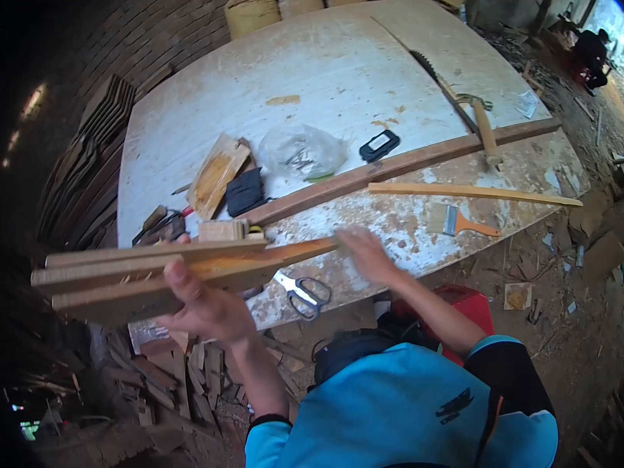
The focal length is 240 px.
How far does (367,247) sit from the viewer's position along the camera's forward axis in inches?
17.25

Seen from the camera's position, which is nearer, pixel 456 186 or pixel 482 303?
pixel 456 186

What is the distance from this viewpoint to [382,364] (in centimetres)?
32.1

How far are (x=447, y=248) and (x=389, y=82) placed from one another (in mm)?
539

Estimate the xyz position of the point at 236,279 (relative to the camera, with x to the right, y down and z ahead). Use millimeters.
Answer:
(-73, 43, 219)

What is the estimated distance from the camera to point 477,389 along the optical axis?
0.164m

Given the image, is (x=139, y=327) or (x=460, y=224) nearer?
(x=460, y=224)

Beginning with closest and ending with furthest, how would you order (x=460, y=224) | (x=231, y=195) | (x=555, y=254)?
1. (x=460, y=224)
2. (x=231, y=195)
3. (x=555, y=254)

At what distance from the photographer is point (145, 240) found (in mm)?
684

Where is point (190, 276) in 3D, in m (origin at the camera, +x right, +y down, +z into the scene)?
(-0.076, 0.025, 0.134)

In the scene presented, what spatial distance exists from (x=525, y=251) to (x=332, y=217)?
1430 millimetres

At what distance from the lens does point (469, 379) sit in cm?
18.7

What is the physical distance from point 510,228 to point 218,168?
0.776 meters

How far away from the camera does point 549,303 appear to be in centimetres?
99.7

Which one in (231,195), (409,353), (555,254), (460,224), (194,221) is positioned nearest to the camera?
(409,353)

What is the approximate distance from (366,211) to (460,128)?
37.8 cm

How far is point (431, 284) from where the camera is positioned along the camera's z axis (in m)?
1.208

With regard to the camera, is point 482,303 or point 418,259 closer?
point 418,259

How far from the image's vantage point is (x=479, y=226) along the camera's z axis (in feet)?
1.522

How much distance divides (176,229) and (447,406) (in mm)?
730

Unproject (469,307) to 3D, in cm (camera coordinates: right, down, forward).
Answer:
(51.7, 24.2, 63.9)

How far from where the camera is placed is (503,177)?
0.480 m

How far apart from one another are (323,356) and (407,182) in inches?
16.71
